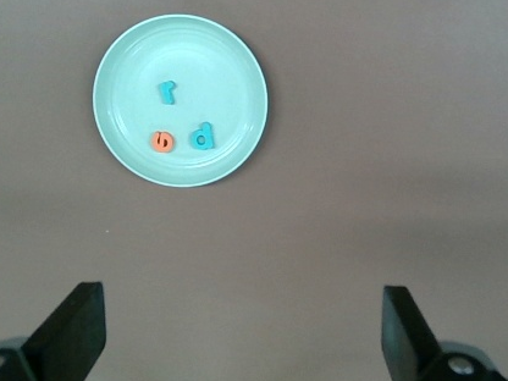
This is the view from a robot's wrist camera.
Is the blue plate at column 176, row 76 found on the right side of the jaws from the camera's view?
=> No.
Along the approach direction, how far is the blue plate past the fingertips? Answer in centimeters. Digits only.
=> 40.2
Along the hand's up/down axis, how far is the blue plate from the gripper's pointing line? Answer in centimeters. Digits only. Count up as positive.
=> 7.0
